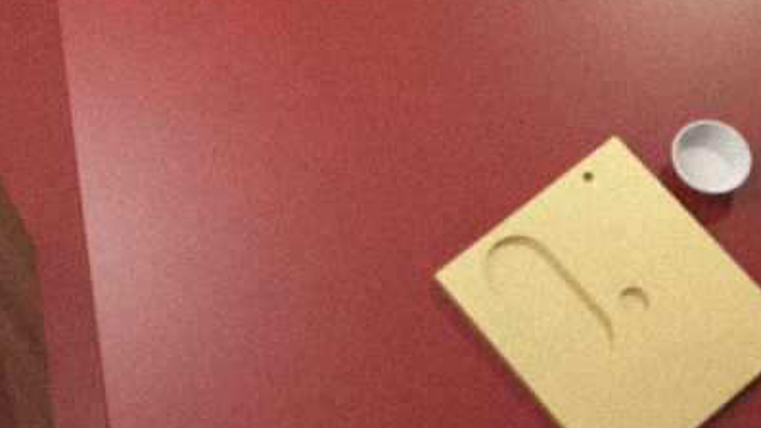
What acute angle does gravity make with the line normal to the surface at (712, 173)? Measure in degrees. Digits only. 0
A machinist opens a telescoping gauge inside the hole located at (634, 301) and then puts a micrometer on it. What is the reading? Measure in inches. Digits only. 0.8
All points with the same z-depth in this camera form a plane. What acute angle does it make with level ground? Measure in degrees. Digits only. 21
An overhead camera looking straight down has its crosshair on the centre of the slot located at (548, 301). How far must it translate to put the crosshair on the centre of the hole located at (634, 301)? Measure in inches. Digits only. 2.4
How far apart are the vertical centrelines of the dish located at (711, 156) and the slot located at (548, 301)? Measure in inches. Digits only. 6.5
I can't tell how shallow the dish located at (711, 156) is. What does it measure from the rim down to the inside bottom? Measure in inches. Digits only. 0.6
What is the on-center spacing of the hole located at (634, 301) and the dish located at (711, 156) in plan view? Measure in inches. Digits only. 4.9
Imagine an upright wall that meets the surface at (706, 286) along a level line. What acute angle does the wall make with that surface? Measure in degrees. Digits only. 90
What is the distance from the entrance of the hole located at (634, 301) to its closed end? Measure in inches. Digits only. 0.2
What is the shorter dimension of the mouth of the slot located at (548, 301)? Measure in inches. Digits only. 2.1
